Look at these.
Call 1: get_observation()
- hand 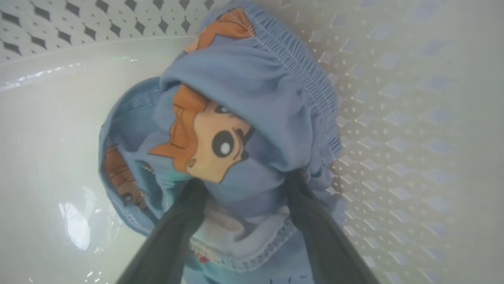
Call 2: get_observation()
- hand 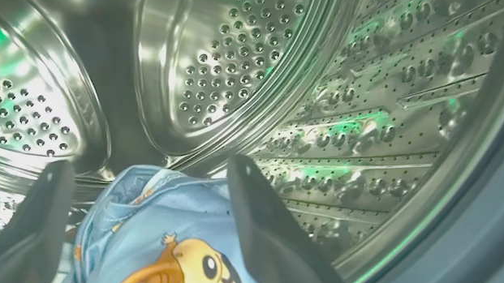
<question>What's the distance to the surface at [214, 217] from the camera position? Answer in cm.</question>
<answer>17.8</answer>
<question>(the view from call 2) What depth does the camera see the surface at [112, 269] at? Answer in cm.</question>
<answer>15.8</answer>
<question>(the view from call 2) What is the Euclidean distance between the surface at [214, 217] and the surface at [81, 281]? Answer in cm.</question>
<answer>6.7</answer>
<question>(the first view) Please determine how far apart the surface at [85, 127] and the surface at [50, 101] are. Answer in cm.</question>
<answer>2.4</answer>
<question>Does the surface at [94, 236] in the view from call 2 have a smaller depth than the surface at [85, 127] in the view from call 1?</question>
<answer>No</answer>
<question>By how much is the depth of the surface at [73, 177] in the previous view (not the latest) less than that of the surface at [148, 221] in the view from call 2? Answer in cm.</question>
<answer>5.8</answer>
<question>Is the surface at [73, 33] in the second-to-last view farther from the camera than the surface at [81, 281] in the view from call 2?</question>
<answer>No</answer>
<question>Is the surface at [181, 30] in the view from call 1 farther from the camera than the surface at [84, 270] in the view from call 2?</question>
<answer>No</answer>
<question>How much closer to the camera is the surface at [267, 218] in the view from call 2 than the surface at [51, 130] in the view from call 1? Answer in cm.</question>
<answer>2.8</answer>
